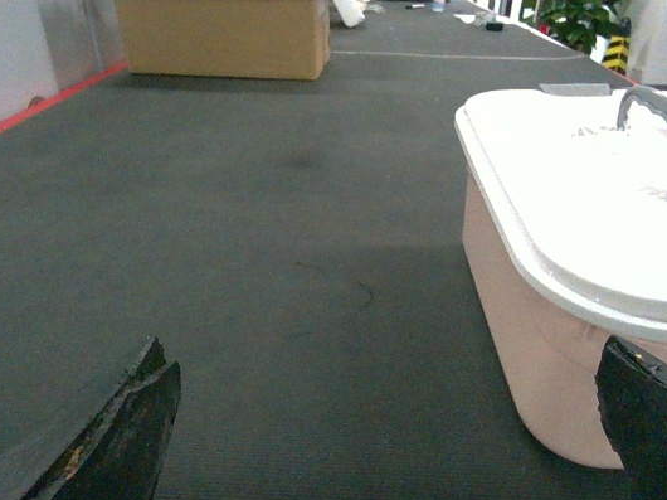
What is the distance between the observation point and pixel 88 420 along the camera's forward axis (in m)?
0.07

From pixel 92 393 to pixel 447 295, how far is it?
41.4 centimetres

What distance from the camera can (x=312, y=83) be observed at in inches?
45.64

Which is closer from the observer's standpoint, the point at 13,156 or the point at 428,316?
the point at 428,316

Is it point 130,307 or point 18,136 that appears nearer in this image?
point 130,307

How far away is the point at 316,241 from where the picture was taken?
554 mm

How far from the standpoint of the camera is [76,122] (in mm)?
901

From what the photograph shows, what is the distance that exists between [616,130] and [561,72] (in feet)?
3.42

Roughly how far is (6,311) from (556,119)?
503mm

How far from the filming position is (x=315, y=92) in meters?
1.09

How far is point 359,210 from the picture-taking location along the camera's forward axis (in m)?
0.62

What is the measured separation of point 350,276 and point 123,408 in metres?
0.42

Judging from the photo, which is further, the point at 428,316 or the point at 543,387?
the point at 428,316

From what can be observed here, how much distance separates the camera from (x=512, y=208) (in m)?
0.30

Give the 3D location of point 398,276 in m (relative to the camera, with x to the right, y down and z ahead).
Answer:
(0.063, 0.026, 0.495)

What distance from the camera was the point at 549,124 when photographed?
0.41m

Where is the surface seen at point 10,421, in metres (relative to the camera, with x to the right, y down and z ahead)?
(-0.223, 0.118, 0.351)

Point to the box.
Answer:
(519, 294)
